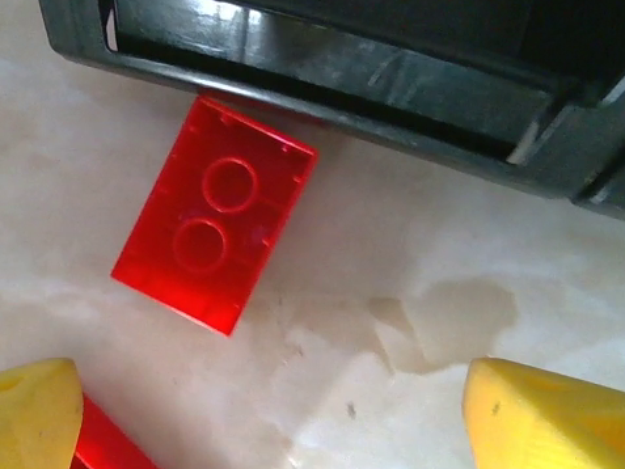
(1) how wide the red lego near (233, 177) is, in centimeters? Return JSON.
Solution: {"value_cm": 3.1}
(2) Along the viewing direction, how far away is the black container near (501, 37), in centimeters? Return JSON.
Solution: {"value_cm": 13.5}
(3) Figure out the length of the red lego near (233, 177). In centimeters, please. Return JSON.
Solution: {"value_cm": 4.7}
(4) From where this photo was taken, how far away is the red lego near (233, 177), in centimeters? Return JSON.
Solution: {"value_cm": 12.3}
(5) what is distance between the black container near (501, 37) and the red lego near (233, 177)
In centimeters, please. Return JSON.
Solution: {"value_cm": 8.0}
